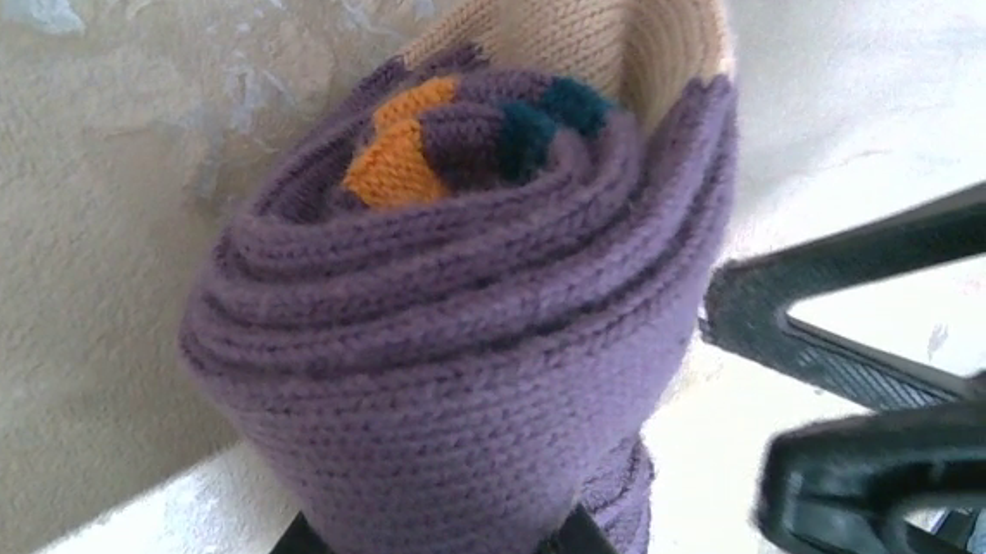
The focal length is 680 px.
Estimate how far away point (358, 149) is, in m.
0.084
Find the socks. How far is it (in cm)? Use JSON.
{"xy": [468, 339], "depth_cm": 5.5}
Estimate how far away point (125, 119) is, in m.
0.085
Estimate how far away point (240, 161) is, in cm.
9.6
